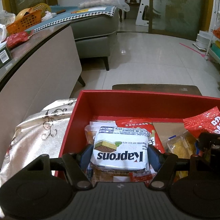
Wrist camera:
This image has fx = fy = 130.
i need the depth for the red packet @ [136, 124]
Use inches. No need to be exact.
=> 7 inches
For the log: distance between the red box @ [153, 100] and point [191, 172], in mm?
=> 149 millimetres
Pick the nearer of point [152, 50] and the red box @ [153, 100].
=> the red box @ [153, 100]
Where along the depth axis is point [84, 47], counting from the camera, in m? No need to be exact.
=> 0.65 metres
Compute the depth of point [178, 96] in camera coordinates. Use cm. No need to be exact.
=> 18 centimetres
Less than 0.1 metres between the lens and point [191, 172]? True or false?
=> true
